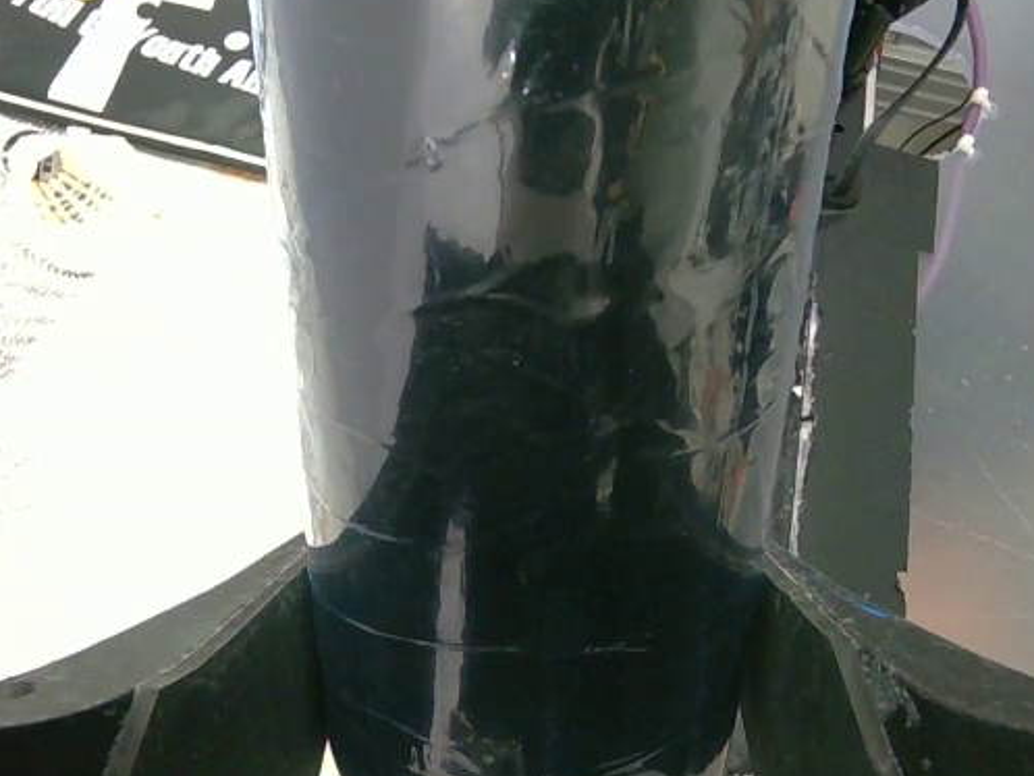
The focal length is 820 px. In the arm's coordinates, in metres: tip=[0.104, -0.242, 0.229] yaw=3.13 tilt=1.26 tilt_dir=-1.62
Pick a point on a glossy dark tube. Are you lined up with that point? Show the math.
Glossy dark tube: pixel (547, 146)
Going straight down, the gripper lands at: (538, 541)
Error right in the picture ≈ -0.007 m
Error up in the picture ≈ 0.013 m
Picture right, in the arm's axes = (cos(yaw), sin(yaw)) = (cos(3.13), sin(3.13)) = (-1.000, 0.012)
Picture up, in the arm's axes = (-sin(yaw), cos(yaw)) = (-0.012, -1.000)
Move = error right × picture right + error up × picture up = -0.007 × (-1.000, 0.012) + 0.013 × (-0.012, -1.000) = (0.007, -0.013) m
New position = tip + move = (0.104, -0.242) + (0.007, -0.013) = (0.111, -0.255) m
Distance to move = √(0.007² + (-0.013)²) = 0.015 m
Lined up (within 0.02 m)? 0.015 < 0.02, so yes
